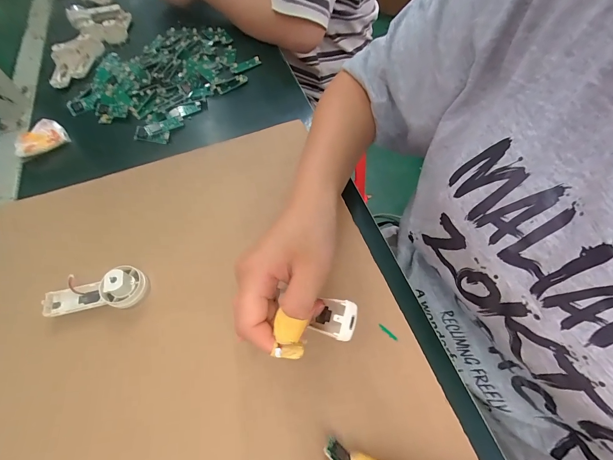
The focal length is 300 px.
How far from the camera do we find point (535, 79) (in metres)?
0.180

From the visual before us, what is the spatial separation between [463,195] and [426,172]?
72 millimetres

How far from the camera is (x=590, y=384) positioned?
0.168m

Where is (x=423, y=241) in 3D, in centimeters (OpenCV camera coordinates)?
(10.9, 1.1, 28.0)

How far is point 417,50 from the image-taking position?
25.8 cm

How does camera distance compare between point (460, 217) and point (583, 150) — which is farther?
point (460, 217)

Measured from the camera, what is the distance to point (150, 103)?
0.440m

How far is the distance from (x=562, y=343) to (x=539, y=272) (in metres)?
0.043

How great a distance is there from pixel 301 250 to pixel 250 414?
0.149m

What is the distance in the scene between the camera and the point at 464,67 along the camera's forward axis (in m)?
0.232

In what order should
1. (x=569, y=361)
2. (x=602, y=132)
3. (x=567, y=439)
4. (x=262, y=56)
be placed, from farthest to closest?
(x=262, y=56)
(x=567, y=439)
(x=569, y=361)
(x=602, y=132)

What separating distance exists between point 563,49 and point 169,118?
1.382 feet

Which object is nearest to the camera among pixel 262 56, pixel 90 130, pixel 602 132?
pixel 602 132

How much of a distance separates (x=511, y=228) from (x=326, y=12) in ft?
1.517

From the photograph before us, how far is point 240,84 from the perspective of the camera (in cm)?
46.1

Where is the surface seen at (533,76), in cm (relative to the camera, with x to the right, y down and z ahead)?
(13.3, -9.0, 18.1)

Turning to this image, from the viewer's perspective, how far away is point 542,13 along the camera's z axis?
17.8cm

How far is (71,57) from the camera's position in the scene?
19.41 inches

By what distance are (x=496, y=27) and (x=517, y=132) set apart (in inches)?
2.82

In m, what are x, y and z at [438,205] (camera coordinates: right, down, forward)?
(0.109, -0.020, 0.250)

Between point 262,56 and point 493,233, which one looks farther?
point 262,56

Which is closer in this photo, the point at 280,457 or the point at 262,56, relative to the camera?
the point at 280,457

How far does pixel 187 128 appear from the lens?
425 millimetres
